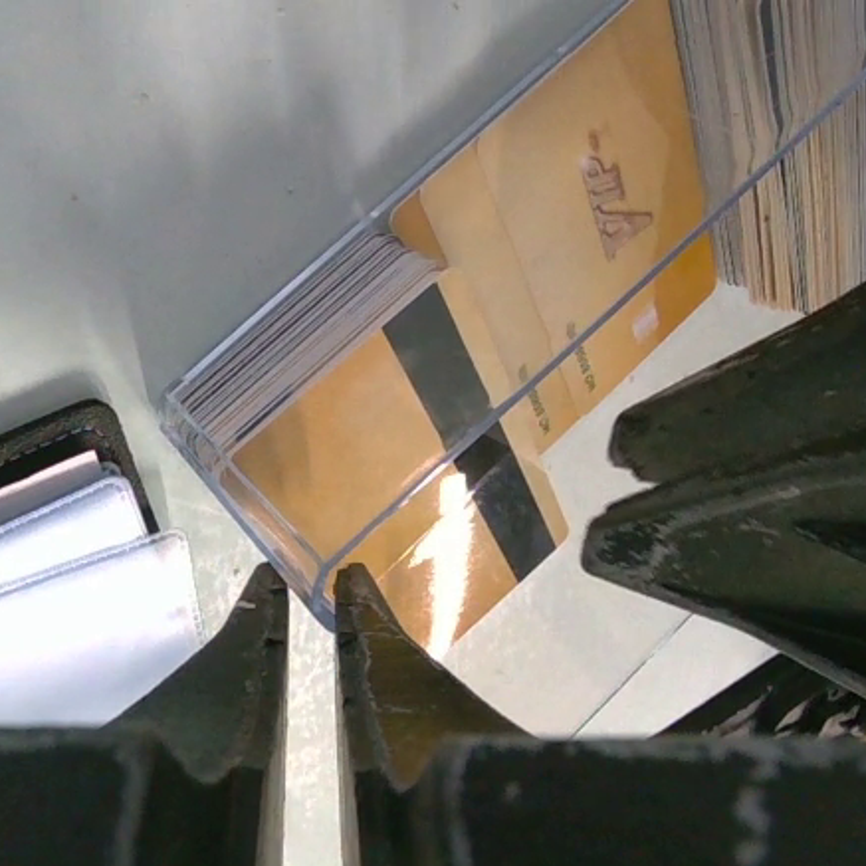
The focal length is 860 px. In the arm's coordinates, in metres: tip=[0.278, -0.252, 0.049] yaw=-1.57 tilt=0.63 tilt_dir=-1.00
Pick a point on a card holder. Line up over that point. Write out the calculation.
Card holder: pixel (8, 540)
Going straight down, the gripper lands at: (250, 516)
Error right in the image ≈ -0.044 m
Error up in the image ≈ 0.006 m (as if seen from straight overhead; perspective puts the point's pixel below the landing spot)
Image right, in the arm's axes = (cos(yaw), sin(yaw)) = (cos(-1.57), sin(-1.57)) = (0.001, -1.000)
Image up, in the arm's axes = (-sin(yaw), cos(yaw)) = (1.000, 0.001)
Move = error right · image right + error up · image up = -0.044 · (0.001, -1.000) + 0.006 · (1.000, 0.001) = (0.006, 0.044) m
Goal = tip + move = (0.278, -0.252) + (0.006, 0.044) = (0.284, -0.208) m
Length of the move = √(0.006² + 0.044²) = 0.044 m
Lined up before moving (within 0.02 m)? 0.044 ≥ 0.02, so no
